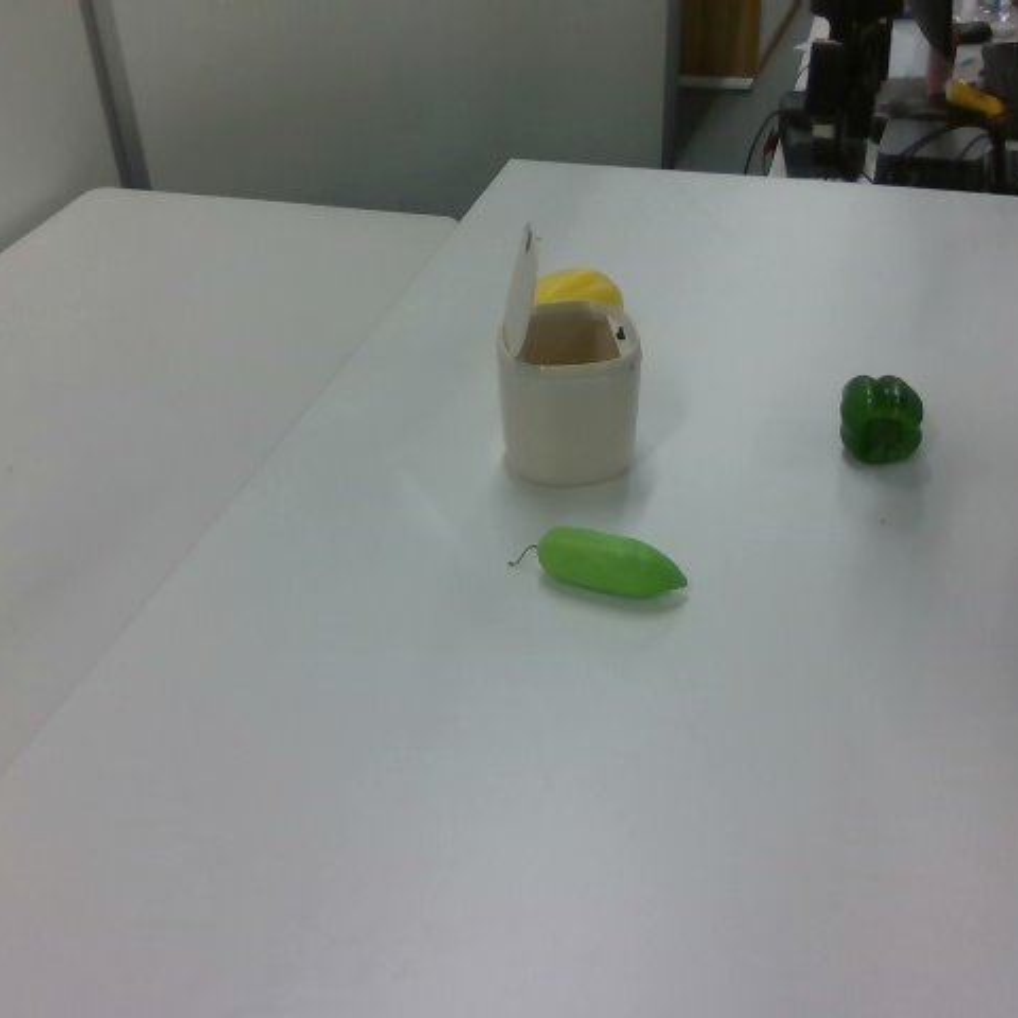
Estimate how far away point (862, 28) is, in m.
1.05
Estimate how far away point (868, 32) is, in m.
1.07
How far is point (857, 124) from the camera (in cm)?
115.0
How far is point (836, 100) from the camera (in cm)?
103.8
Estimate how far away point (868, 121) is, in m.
1.14
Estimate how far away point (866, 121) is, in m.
1.15
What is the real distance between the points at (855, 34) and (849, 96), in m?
0.05
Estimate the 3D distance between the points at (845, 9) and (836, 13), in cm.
0.8
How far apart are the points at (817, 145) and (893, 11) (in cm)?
11.5
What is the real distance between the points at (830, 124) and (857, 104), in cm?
10.2
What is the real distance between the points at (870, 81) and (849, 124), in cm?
4.4
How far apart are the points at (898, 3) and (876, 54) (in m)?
0.05
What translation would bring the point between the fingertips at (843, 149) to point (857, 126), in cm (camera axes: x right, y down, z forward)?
2.1, -2.8, 2.6
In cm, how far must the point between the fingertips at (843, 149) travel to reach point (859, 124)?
4.4
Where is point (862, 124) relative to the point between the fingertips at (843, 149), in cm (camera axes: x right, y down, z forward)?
2.4, -2.9, 2.3
